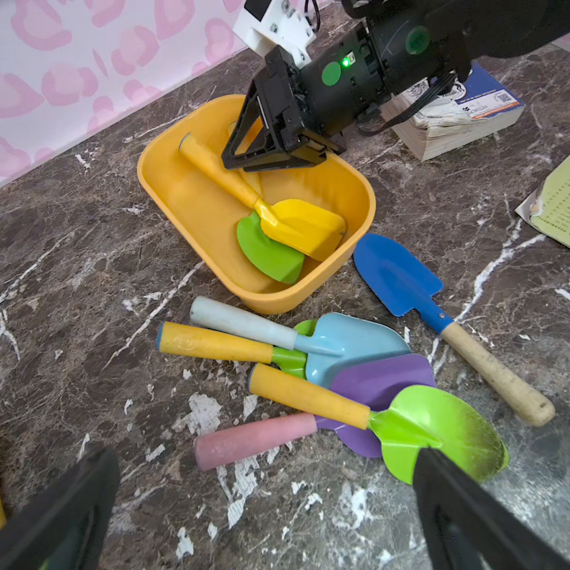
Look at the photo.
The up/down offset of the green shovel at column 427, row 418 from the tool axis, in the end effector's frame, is 10.9cm down.
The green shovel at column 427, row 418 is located 20.0cm from the end effector's fingertips.
